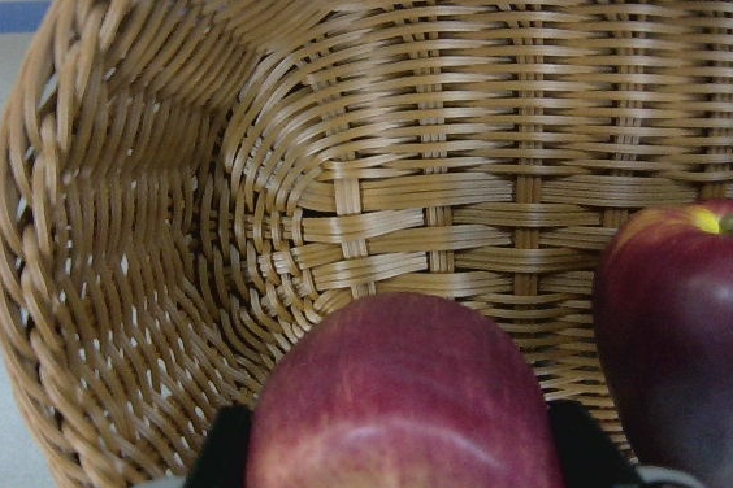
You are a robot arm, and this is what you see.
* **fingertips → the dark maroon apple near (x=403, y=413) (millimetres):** 55
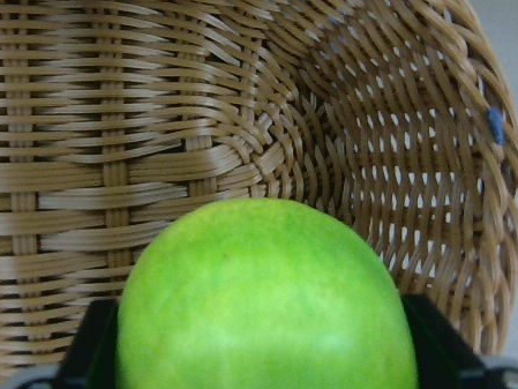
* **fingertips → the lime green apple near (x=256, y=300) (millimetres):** 40
